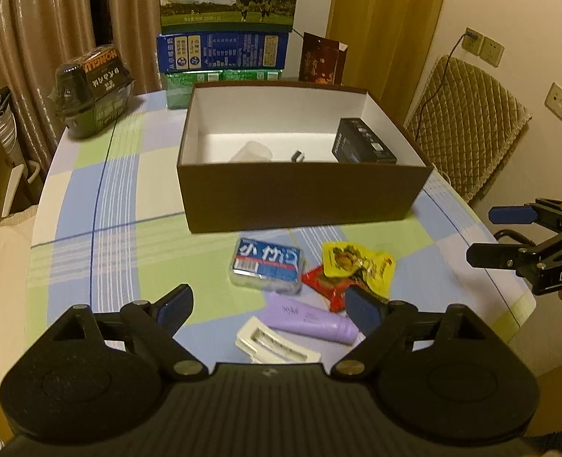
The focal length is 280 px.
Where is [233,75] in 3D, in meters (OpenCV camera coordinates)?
(-0.102, -0.337, 0.539)

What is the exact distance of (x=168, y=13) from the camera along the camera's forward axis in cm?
39.1

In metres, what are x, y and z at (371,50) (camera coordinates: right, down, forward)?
(0.323, -0.615, 0.785)

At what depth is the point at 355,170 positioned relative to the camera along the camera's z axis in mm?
328

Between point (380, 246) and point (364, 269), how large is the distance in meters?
0.078

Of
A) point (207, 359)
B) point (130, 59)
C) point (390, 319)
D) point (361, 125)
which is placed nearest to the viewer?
point (390, 319)

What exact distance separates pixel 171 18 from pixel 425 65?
0.981m

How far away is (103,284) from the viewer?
0.308 meters

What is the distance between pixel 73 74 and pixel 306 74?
0.571 m

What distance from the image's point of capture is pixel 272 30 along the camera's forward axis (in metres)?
0.467

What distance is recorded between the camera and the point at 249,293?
33.3 centimetres

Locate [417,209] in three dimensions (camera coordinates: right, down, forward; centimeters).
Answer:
(24.8, -3.3, 45.9)

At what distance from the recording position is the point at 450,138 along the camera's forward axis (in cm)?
84.5

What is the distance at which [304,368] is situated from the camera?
0.204 ft

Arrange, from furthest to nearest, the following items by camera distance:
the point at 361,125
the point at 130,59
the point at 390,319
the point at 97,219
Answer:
the point at 130,59 → the point at 361,125 → the point at 97,219 → the point at 390,319

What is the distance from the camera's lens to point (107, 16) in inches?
34.22

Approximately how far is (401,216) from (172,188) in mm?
378

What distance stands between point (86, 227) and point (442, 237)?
58.6 cm

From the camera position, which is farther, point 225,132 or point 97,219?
point 225,132

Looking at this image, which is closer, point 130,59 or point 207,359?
point 207,359

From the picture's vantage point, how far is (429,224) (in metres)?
0.439

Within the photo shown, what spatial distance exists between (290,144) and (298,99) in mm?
92

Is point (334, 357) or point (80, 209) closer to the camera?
point (334, 357)
